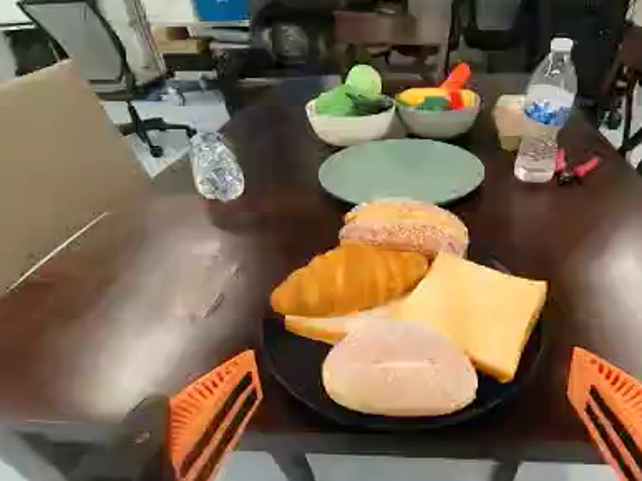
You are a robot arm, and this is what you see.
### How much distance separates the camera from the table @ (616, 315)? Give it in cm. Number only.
32

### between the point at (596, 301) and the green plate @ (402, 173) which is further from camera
green plate @ (402, 173)

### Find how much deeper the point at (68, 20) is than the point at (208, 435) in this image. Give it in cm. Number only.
228

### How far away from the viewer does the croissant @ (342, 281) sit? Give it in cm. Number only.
34

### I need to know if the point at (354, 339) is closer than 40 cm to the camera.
yes

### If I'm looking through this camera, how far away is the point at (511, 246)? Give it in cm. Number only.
44

